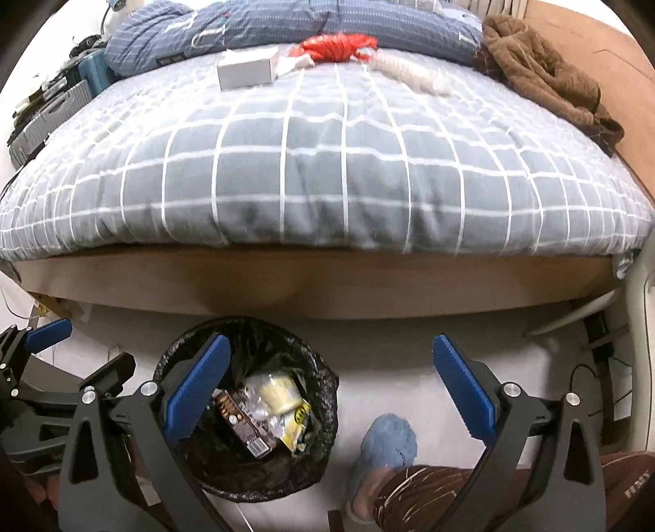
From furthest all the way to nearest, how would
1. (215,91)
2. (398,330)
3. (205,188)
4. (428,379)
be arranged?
1. (398,330)
2. (428,379)
3. (215,91)
4. (205,188)

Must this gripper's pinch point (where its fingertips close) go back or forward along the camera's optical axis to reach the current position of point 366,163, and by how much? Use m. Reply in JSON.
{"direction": "forward", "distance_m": 0.038}

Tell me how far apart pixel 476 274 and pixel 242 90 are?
0.36 meters

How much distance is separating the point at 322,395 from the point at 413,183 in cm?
27.6

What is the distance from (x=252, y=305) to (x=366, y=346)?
359 mm

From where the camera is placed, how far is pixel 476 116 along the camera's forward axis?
0.781 feet

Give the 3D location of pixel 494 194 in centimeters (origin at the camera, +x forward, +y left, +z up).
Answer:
(17.5, -13.5, 6.1)

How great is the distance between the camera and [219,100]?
0.20 metres

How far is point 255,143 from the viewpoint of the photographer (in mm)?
162

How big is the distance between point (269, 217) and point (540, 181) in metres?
0.26

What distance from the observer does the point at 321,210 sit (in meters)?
0.17

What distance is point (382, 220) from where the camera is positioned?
17.9 cm

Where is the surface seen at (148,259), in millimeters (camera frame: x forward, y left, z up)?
(229, 209, 8)

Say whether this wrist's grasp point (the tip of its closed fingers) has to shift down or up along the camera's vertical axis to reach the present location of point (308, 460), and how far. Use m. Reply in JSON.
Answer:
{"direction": "down", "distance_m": 0.218}

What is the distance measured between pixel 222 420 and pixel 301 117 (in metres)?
0.52

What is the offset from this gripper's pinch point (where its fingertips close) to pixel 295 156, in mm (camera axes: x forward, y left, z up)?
(36, 28, 114)

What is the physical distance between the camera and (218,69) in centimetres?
22.2

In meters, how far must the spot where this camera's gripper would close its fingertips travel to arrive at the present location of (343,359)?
0.48

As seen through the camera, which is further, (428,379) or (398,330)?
(398,330)

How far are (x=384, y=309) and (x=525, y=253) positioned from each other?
0.20 meters

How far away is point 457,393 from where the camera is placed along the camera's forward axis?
0.08 m

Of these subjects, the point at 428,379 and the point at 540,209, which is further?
the point at 428,379

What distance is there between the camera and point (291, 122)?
0.17 m

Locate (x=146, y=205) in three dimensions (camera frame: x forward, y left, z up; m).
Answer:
(0.159, 0.151, 0.049)

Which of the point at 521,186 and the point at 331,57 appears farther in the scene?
the point at 331,57

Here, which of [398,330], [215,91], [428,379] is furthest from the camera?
[398,330]

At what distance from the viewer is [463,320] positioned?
0.63 m
